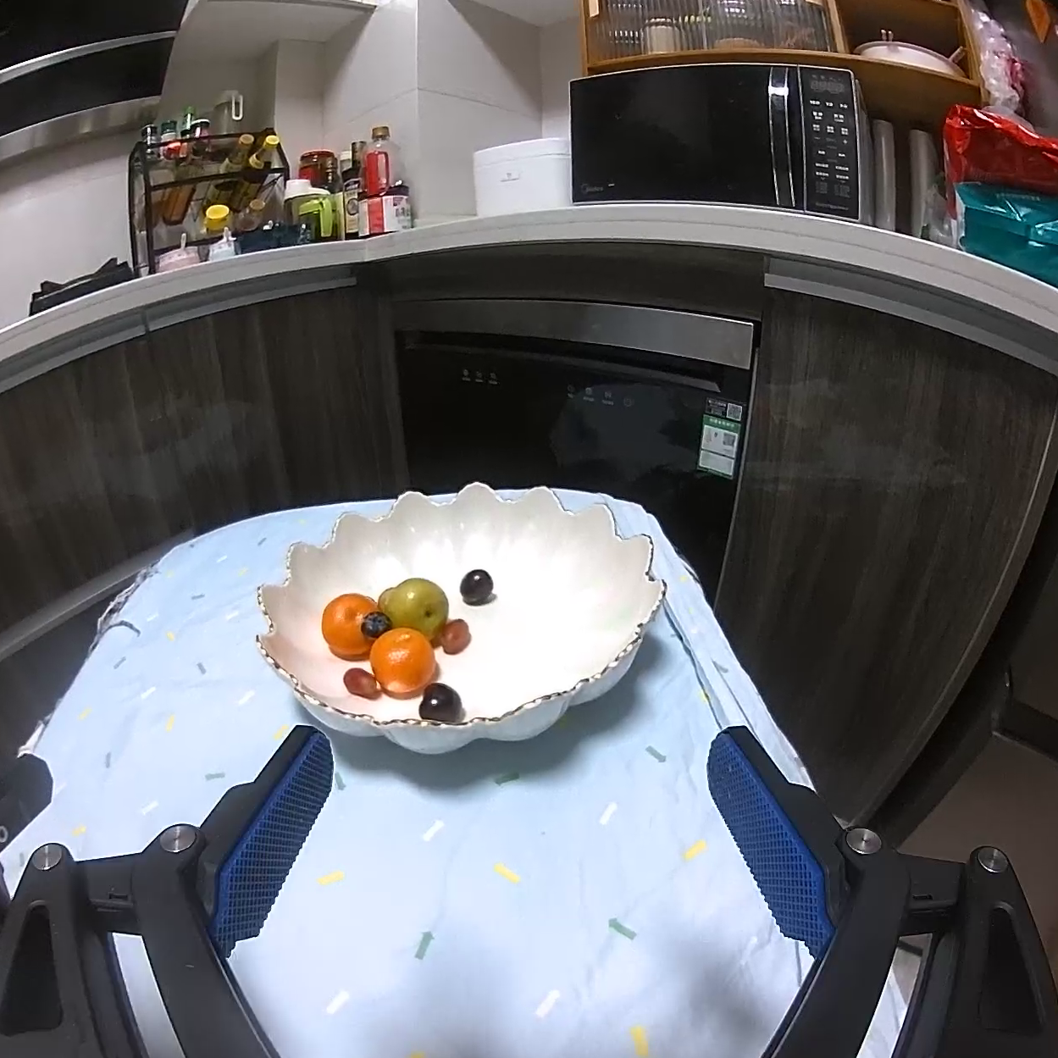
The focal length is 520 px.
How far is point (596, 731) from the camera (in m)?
0.312
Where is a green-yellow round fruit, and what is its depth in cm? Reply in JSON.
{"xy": [413, 606], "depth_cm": 36.1}
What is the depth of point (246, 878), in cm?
6.5
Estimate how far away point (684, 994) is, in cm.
16.7
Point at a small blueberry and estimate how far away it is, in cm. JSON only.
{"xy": [375, 625], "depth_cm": 35.2}
